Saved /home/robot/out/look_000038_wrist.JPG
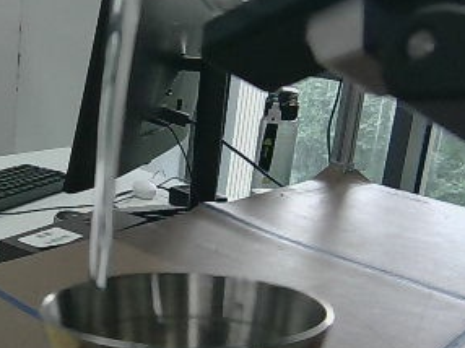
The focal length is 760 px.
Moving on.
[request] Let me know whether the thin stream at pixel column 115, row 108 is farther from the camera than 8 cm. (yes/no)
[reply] yes
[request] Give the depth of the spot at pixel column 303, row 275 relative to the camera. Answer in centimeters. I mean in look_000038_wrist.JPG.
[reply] 87.0 cm
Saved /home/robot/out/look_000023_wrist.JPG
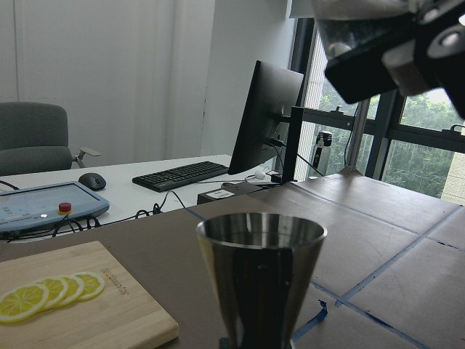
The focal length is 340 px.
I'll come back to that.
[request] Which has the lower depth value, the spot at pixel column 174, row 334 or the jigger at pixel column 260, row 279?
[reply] the jigger at pixel column 260, row 279
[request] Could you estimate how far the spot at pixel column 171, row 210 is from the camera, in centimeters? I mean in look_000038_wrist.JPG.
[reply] 126.3 cm
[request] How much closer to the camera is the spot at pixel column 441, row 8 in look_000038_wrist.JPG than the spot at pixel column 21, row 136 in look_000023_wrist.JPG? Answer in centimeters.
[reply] 174.4 cm
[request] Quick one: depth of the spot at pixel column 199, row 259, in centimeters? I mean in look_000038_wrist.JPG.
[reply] 87.3 cm
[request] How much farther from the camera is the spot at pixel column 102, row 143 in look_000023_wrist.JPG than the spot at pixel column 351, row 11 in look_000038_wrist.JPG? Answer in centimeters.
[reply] 250.7 cm
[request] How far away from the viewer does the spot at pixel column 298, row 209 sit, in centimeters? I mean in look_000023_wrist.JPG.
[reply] 86.1 cm
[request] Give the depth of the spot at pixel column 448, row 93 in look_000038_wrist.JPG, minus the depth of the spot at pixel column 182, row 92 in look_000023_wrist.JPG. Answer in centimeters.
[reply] -233.3 cm
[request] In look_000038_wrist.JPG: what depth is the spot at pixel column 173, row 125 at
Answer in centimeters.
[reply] 119.1 cm
